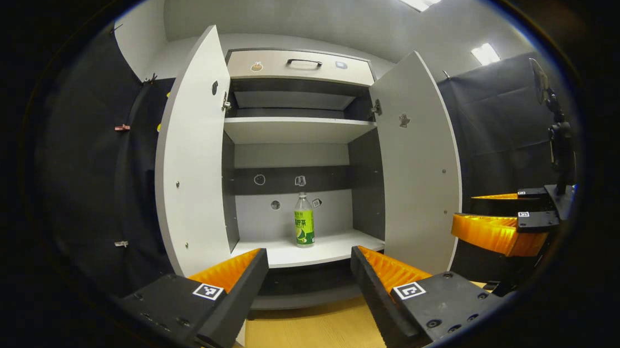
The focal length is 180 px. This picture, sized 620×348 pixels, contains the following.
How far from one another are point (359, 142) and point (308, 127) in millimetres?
246

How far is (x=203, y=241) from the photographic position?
0.25 metres

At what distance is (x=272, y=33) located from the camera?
4.792 ft

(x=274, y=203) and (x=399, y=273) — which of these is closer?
(x=399, y=273)

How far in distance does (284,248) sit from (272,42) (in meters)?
2.20

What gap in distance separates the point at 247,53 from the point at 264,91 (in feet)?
0.62

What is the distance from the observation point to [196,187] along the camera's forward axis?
25.8cm

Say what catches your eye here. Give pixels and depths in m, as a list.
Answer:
- dark handle (305, 60): 0.495 m
- green label (304, 221): 0.568 m

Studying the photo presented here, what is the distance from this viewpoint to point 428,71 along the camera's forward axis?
290mm

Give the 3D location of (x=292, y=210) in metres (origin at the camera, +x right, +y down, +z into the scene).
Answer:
(-0.072, 0.175, 0.723)

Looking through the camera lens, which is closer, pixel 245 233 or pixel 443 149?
pixel 443 149

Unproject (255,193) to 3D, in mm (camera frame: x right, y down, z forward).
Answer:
(-221, 92, 692)

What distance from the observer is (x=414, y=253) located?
1.208 feet

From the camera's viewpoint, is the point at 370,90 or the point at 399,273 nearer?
the point at 399,273

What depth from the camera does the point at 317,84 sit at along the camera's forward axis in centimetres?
53.5

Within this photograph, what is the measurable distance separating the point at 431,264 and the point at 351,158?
585mm

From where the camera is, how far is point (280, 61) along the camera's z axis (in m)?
0.49

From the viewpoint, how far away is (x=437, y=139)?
1.007 ft
